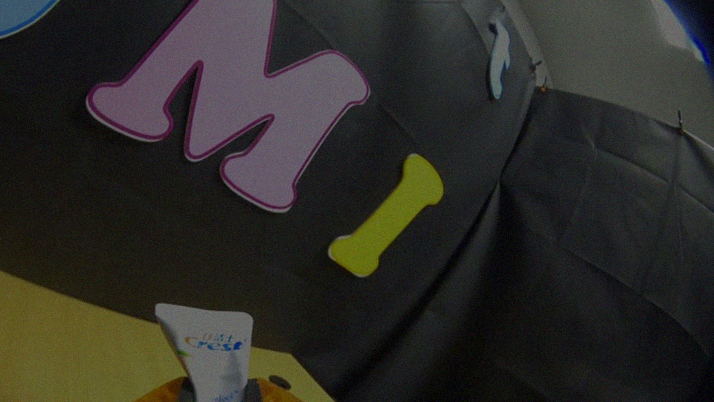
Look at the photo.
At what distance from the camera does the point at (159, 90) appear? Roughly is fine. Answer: 0.36 m
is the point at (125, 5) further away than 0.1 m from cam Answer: yes
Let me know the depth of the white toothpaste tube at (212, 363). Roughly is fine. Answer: 0.11 m
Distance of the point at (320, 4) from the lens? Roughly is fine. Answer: 0.46 m
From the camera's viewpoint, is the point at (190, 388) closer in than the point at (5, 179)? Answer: yes
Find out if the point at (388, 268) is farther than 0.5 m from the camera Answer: yes
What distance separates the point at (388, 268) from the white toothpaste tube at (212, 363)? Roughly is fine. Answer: 0.69 m
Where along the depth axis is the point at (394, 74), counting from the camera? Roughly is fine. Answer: 0.60 m
